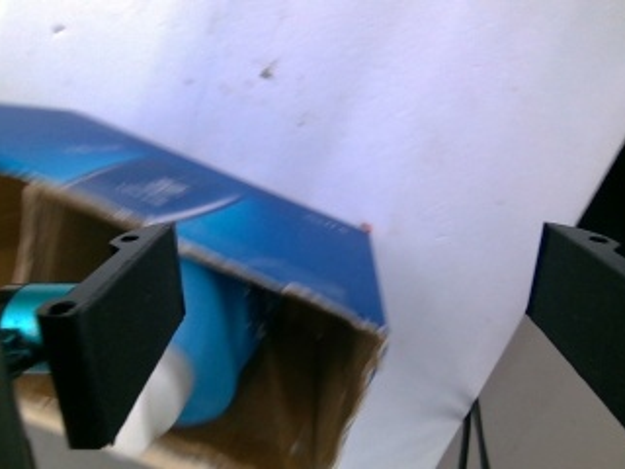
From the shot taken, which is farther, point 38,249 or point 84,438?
point 38,249

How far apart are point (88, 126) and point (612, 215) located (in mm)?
457

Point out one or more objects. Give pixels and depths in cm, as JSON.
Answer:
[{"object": "box", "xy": [227, 229], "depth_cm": 19.7}]

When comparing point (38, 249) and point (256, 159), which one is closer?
point (38, 249)

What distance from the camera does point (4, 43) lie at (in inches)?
12.32

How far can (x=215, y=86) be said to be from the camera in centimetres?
31.0

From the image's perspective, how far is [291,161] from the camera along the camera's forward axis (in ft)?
1.05

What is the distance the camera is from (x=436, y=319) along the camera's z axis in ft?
1.13

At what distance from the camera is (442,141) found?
30.9cm

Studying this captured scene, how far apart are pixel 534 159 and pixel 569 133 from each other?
29 mm

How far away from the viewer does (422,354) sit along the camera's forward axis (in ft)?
1.16

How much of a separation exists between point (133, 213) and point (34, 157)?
0.178ft

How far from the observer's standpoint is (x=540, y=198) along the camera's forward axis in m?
0.32

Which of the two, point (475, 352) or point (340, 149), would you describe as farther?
point (475, 352)

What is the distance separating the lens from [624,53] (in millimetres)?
287

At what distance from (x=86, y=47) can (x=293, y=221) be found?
0.20 metres

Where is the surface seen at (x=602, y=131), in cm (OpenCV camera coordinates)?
(20.9, -7.4, 30.0)

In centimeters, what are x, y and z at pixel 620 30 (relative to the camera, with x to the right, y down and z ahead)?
(20.9, -13.9, 28.3)
